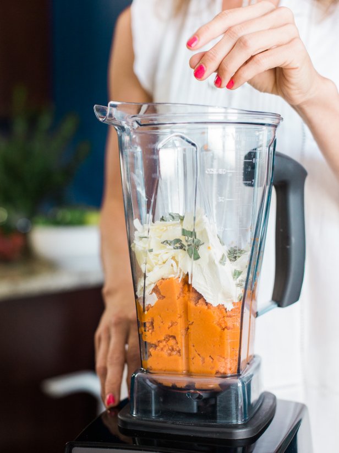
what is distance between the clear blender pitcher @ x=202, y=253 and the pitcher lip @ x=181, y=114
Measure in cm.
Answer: That's roughly 12.8 centimeters.
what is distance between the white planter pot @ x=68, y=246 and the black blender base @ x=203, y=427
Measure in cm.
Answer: That's roughly 131.8 centimeters.
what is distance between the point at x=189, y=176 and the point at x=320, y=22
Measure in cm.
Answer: That's roughly 31.3 centimeters.
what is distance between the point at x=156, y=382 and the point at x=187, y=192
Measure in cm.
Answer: That's roughly 18.2 centimeters.
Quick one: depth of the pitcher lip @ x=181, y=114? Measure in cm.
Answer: Roughly 77.9 centimeters.
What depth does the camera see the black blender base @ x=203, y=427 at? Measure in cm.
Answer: About 78.9 centimeters.
